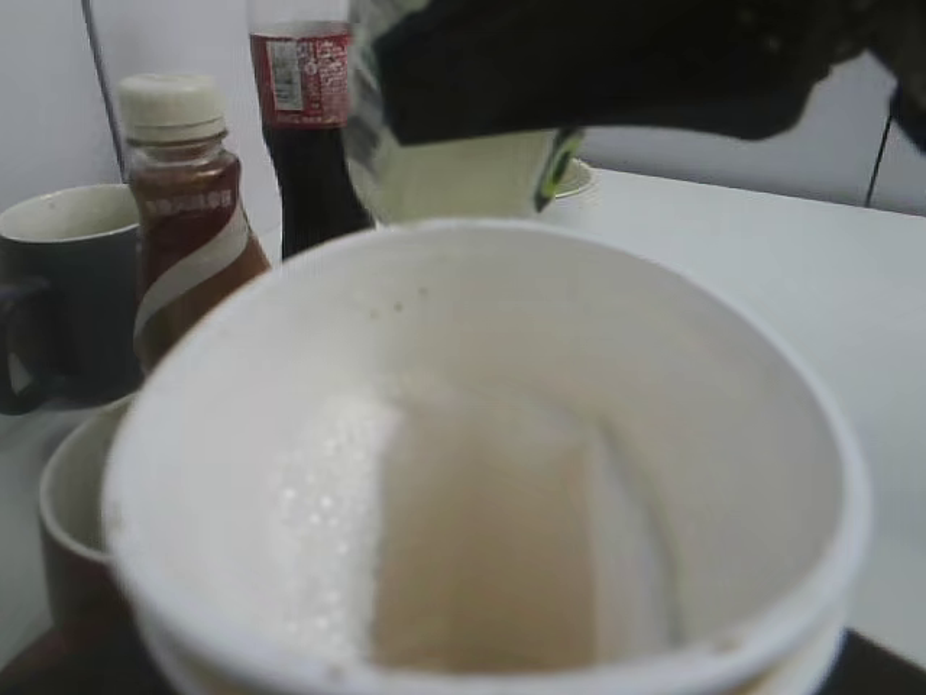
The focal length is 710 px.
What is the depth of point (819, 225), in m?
0.566
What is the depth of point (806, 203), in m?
0.611
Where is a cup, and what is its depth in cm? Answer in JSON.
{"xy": [68, 242], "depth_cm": 31.3}
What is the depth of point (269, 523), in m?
0.085
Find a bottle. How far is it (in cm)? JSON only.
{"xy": [200, 252], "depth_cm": 24.5}
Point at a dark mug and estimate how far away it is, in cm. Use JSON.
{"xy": [88, 607], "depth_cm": 16.1}
